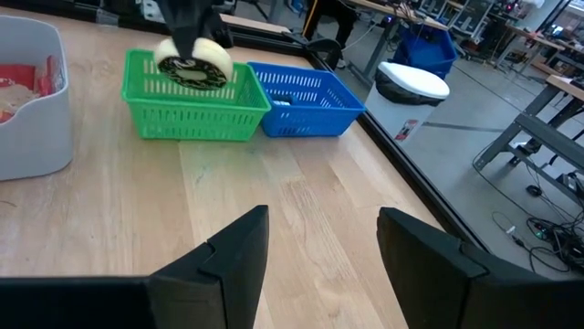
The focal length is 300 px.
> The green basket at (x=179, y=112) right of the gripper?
No.
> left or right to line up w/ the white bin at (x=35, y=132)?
Left.
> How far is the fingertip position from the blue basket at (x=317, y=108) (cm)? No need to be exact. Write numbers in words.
Twenty-nine centimetres.
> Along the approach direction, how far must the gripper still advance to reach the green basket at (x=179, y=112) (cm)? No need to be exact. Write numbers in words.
Twenty-one centimetres.
